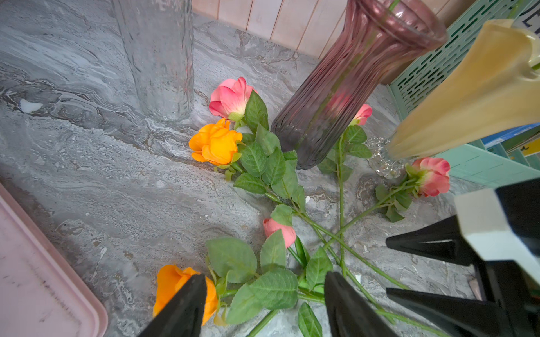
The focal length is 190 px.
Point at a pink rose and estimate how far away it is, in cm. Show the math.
Pixel: (229, 97)
Edges: (214, 91), (246, 102)
Size in the image = sqrt((246 - 214)**2 + (102 - 91)**2) = 34 px
Real size ~ 5.0 cm
Distance = focal length * real size / size in the image = 190 * 5.0 / 34 = 27.9 cm
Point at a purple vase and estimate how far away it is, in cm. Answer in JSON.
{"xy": [385, 38], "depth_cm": 15.1}
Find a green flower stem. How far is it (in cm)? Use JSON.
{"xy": [265, 321], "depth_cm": 20.1}
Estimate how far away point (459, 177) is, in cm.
47.1
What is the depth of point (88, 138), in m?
0.237
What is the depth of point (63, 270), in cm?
16.6
